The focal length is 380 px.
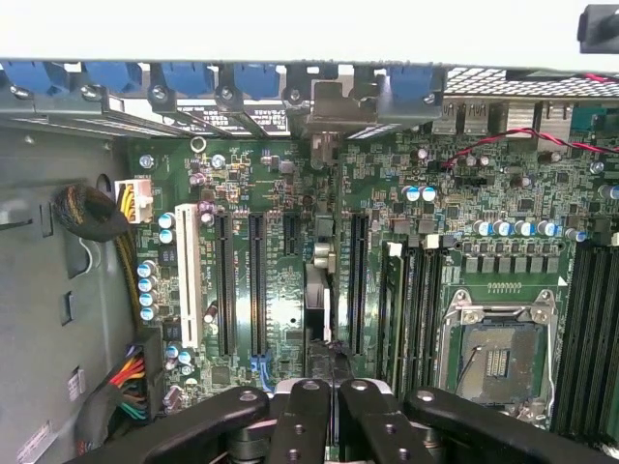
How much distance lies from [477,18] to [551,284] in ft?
0.73

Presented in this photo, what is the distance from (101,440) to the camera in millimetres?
181

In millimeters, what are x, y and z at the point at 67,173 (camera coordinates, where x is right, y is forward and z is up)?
(-111, 173, 29)

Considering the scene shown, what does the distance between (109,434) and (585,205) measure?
30.4 cm

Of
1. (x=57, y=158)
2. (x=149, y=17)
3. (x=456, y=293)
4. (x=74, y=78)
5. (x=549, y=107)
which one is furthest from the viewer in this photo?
(x=456, y=293)

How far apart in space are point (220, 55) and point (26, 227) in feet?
0.41

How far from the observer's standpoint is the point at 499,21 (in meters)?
0.07

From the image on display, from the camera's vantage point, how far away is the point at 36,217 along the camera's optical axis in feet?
0.51

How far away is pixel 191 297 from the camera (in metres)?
0.22

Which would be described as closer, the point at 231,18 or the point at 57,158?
the point at 231,18

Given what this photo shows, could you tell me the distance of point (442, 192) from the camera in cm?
22.9

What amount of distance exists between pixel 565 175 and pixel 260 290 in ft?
0.65

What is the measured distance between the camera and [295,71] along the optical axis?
0.11 metres

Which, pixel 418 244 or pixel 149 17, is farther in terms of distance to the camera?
pixel 418 244

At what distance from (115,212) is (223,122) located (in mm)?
81

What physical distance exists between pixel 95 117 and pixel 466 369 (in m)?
0.25

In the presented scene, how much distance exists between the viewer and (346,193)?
22.8 centimetres

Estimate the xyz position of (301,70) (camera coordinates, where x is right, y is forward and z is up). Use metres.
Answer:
(-0.002, 0.112, 0.049)

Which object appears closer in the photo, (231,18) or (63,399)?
(231,18)

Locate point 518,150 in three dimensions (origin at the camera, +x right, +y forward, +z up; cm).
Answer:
(12.5, 22.5, 5.1)

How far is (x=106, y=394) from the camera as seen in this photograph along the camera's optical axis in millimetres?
190

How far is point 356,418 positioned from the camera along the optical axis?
9.1 cm

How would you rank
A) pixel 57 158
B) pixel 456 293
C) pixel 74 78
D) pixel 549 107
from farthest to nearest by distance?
1. pixel 456 293
2. pixel 549 107
3. pixel 57 158
4. pixel 74 78
